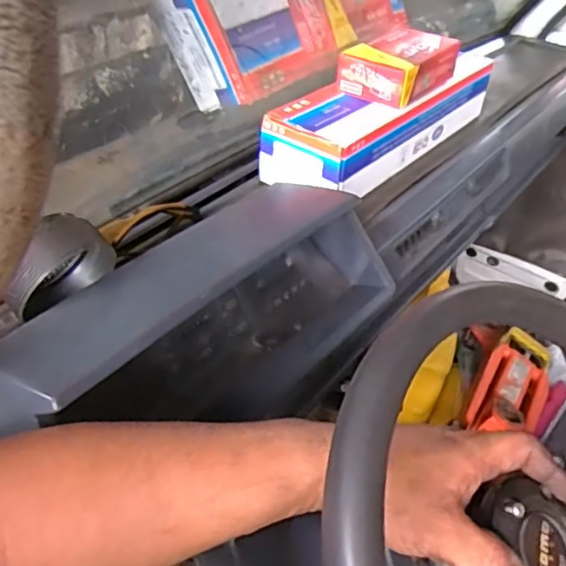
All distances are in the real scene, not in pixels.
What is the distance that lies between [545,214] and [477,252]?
28.0 cm

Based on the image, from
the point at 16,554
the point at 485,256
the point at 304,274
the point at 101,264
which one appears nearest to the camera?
the point at 16,554

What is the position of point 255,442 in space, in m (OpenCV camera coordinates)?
(-0.018, 0.095, 0.367)

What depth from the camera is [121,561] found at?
0.325 m

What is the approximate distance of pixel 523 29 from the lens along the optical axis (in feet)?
4.145

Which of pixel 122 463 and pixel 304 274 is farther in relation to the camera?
pixel 304 274

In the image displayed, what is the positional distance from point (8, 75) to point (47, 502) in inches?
11.37

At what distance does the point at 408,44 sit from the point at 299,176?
230mm

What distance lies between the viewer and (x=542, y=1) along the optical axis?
1219 mm

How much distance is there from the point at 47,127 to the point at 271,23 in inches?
29.64

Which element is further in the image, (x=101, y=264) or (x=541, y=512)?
(x=101, y=264)

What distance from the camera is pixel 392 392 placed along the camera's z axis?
33.5 cm

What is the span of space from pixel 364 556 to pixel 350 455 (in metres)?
0.044

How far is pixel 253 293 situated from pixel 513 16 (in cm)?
106.3

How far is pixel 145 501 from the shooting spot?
1.066 feet

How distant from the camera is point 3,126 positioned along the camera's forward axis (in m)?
0.070

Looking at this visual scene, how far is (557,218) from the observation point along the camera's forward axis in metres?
1.432

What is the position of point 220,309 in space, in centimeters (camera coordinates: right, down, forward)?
(-6.3, 2.4, 57.3)

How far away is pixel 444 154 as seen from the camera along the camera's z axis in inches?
32.36

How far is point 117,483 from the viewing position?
1.060ft

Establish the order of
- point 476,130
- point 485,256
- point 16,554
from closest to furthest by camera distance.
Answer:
point 16,554, point 476,130, point 485,256

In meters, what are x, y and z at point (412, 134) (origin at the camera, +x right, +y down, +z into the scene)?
(0.171, -0.199, 0.767)

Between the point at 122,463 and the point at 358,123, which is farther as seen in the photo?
the point at 358,123
